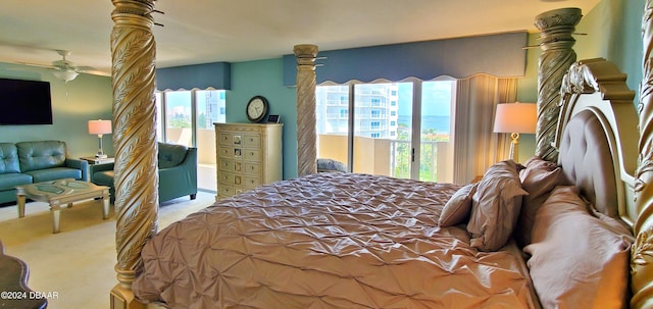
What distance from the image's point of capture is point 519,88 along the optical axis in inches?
145

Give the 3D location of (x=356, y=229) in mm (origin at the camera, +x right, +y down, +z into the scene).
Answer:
(158, 395, 1769)

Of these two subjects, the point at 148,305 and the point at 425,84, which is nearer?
the point at 148,305

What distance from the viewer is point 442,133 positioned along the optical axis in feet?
13.8

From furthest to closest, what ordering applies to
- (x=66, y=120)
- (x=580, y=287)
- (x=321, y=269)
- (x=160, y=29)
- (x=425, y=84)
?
(x=66, y=120) > (x=425, y=84) > (x=160, y=29) > (x=321, y=269) > (x=580, y=287)

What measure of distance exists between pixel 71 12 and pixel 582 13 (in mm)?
4249

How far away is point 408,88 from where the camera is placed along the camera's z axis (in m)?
4.39

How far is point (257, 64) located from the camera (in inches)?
216

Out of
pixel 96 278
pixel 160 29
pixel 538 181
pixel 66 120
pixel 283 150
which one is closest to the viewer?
pixel 538 181

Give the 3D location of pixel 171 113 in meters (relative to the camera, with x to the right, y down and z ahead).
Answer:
(-3.13, -0.83, 6.84)

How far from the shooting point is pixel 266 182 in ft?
16.7

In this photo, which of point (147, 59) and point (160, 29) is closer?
point (147, 59)

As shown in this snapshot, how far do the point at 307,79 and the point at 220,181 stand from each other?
260cm

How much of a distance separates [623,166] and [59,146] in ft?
24.6

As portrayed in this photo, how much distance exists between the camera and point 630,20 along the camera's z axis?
182 cm

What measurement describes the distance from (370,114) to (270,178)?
1.78 m

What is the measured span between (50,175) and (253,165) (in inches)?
128

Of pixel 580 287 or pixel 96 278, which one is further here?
pixel 96 278

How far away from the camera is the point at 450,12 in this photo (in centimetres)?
293

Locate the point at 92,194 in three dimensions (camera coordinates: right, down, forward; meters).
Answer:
(-3.01, 0.51, 4.34)

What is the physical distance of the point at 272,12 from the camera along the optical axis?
2961 millimetres

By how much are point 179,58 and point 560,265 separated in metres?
5.69

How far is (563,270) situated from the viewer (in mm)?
1069
